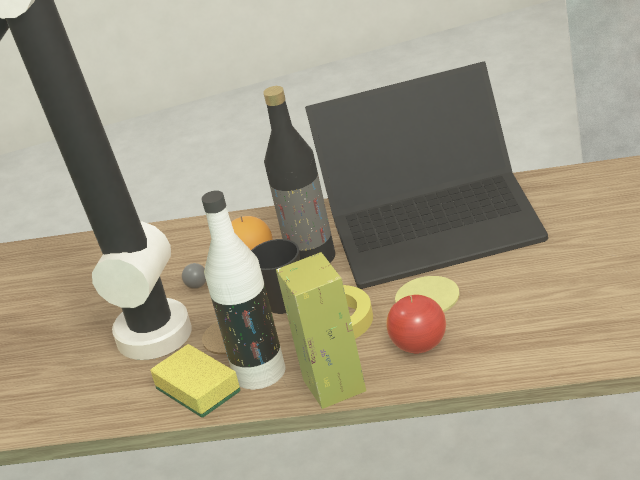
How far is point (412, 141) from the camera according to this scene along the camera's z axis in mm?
2445

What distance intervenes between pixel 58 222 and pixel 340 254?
186.2 centimetres

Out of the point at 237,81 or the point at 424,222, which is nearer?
the point at 424,222

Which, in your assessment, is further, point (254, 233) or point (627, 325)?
point (254, 233)

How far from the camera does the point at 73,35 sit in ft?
14.211

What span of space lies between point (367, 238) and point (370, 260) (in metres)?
0.061

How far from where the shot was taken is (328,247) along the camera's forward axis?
234.5cm

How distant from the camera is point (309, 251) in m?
2.329

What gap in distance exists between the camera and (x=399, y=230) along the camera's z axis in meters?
2.374

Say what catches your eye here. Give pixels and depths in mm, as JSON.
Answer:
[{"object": "laptop", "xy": [420, 176], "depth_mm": 2448}, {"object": "box", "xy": [321, 329], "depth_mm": 2003}]

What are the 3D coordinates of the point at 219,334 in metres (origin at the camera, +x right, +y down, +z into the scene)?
(-0.150, 0.141, 2.250)

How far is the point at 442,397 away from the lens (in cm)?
204.2

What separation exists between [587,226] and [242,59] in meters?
2.333

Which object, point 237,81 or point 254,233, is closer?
point 254,233

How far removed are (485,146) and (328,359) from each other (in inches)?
22.98

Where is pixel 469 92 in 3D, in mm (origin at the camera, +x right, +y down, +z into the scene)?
(242, -239, 2447)

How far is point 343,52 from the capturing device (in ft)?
14.957

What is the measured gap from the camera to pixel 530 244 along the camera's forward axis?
229.3 cm
